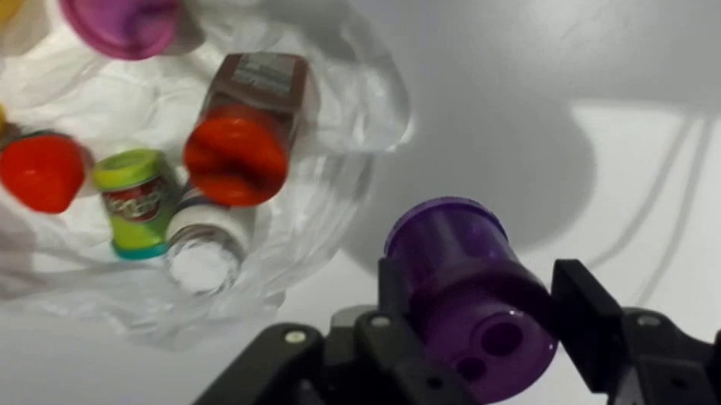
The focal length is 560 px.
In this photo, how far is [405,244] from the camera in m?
0.181

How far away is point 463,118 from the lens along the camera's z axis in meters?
0.350

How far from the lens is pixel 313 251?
35.6 centimetres

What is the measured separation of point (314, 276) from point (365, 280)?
3.8 centimetres

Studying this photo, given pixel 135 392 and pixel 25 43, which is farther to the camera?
pixel 135 392

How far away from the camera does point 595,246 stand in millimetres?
412

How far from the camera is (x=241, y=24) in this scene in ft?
0.915

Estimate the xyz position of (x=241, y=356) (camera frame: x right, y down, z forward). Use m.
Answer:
(-0.023, 0.031, 0.111)

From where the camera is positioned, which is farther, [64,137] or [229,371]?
[64,137]

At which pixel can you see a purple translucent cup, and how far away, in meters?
[450, 244], 0.164 meters

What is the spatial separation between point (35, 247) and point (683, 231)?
1.481 ft

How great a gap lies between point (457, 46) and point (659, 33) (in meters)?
0.117

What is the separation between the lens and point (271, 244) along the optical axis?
36.6 cm

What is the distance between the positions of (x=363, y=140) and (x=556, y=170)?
14.2 centimetres

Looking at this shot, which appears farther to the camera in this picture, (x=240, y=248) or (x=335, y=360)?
(x=240, y=248)

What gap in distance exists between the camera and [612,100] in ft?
1.133

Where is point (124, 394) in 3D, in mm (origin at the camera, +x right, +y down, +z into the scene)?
(-206, 169, 495)

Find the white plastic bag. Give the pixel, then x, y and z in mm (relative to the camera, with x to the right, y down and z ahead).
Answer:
[316, 15], at (-21, -89, 271)

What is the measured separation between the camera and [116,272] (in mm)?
371
